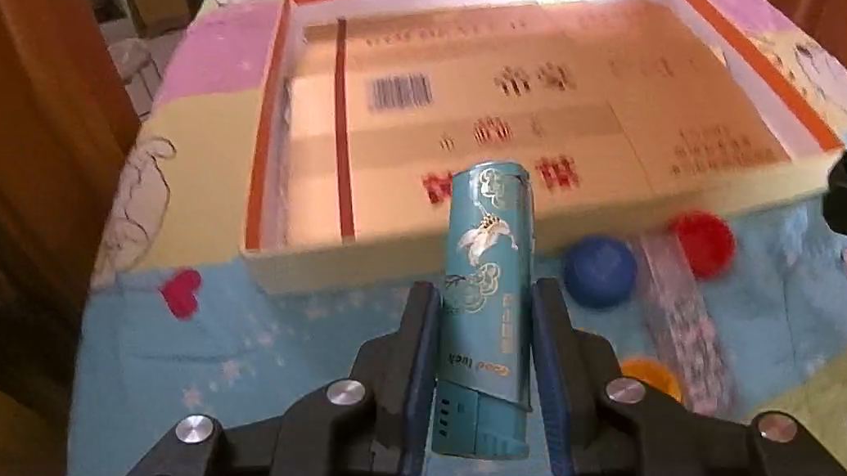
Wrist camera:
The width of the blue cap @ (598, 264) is 1.2 inches.
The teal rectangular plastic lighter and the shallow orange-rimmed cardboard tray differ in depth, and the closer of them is the teal rectangular plastic lighter.
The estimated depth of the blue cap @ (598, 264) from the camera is 7.8 inches.
